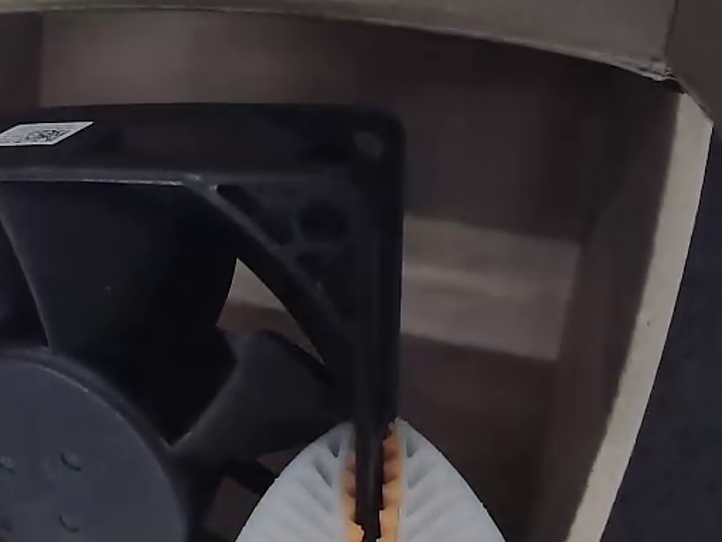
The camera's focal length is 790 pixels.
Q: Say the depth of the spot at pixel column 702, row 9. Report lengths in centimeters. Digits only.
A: 8.1
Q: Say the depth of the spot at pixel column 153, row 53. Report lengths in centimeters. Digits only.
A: 20.7
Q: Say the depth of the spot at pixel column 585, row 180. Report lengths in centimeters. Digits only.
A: 19.0
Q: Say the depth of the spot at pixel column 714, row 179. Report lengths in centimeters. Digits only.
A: 18.3
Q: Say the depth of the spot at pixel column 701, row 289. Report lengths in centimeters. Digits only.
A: 19.2
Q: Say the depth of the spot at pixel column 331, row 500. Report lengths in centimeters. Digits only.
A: 11.8
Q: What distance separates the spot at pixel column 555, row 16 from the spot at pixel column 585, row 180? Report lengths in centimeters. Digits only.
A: 10.1
